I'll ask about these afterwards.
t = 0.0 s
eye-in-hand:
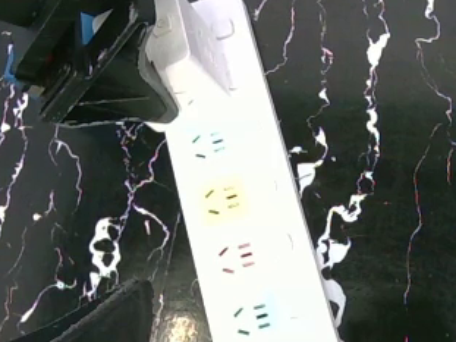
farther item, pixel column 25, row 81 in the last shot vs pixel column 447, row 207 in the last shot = Pixel column 447, row 207 in the last shot
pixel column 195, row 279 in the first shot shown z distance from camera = 41.7 cm
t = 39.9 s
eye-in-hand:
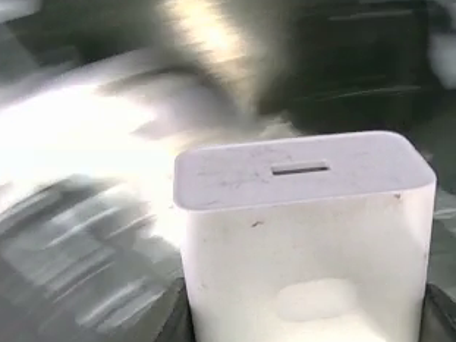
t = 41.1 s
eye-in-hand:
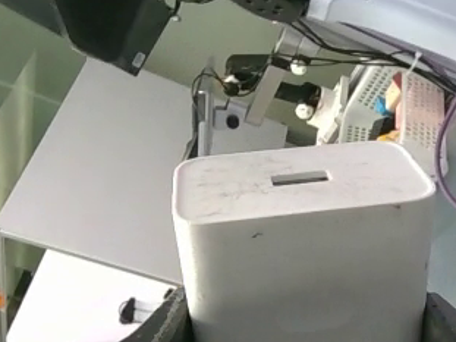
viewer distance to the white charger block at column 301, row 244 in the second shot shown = 11.1 cm
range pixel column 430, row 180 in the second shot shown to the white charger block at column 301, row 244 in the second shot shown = 2.9 cm
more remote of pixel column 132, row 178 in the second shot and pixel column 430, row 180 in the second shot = Pixel column 132, row 178 in the second shot
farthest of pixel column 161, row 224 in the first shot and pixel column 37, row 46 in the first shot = Pixel column 161, row 224 in the first shot
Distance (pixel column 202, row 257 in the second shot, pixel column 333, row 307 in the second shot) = 3.0 cm
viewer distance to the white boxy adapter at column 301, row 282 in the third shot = 11.4 cm
